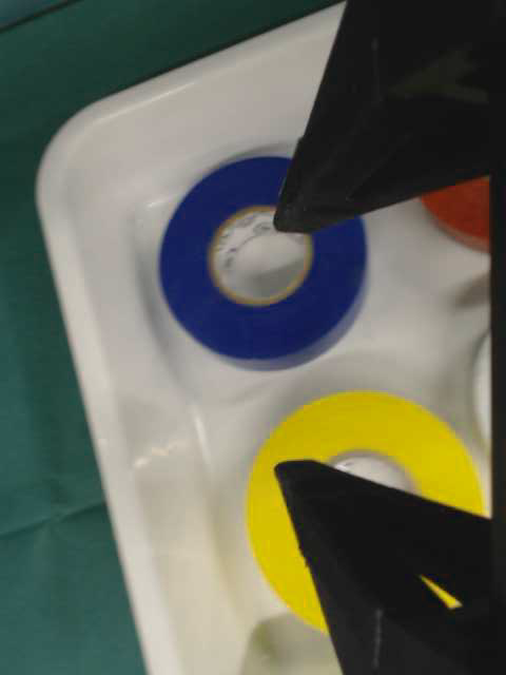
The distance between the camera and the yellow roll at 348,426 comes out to 8.5 inches.
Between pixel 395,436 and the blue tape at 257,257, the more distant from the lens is the blue tape at 257,257.
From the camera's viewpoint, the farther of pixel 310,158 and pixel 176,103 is pixel 176,103.
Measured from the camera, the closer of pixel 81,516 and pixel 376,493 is pixel 376,493.
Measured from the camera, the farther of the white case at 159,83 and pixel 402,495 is the white case at 159,83.
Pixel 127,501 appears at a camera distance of 7.9 inches.
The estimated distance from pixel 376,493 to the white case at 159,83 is 6.7 inches.
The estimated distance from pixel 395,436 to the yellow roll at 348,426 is 0.6 inches.
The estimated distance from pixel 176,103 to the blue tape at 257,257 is 2.4 inches.
